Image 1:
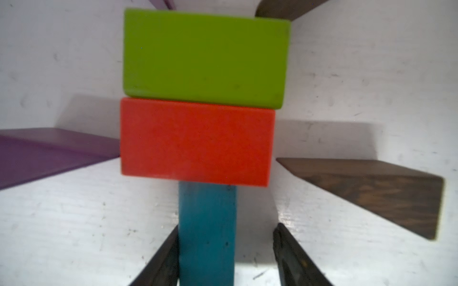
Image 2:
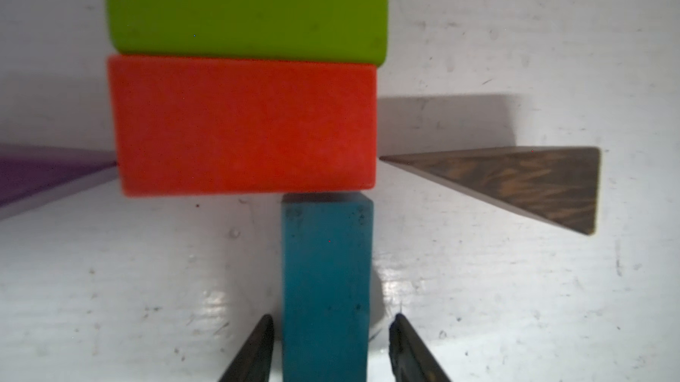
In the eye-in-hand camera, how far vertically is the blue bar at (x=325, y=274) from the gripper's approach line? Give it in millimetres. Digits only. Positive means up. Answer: 29
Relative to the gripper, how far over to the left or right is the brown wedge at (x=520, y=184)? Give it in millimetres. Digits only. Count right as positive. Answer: 53
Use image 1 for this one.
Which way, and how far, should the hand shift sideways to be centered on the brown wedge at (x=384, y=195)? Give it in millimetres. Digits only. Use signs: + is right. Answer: 55
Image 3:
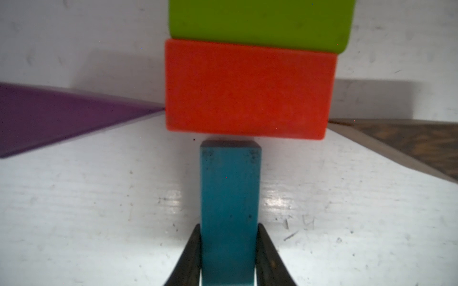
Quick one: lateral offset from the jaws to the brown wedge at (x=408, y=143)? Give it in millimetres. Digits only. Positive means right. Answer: 70
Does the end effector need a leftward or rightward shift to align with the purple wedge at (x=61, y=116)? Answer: left
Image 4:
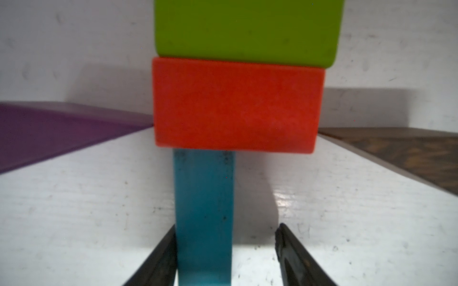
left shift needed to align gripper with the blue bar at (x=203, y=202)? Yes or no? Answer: Yes.
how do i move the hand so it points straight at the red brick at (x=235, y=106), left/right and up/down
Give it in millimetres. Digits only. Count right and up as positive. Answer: (3, 72)
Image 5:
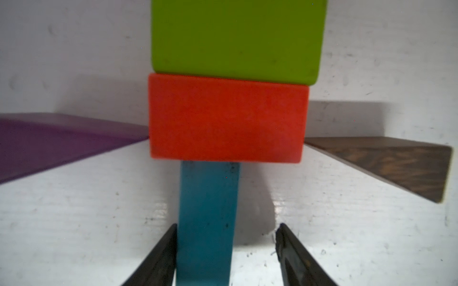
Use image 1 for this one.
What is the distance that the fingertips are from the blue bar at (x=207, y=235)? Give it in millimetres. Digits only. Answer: 23
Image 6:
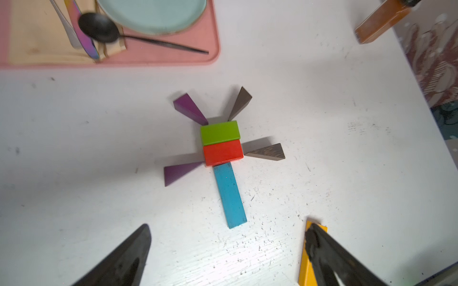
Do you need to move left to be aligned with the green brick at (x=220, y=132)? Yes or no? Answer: Yes.
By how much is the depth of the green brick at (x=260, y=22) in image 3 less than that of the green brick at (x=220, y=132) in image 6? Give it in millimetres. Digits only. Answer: 203
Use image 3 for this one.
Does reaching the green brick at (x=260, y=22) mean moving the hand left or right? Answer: right
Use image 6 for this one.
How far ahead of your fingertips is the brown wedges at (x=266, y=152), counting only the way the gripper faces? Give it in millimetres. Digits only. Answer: 163
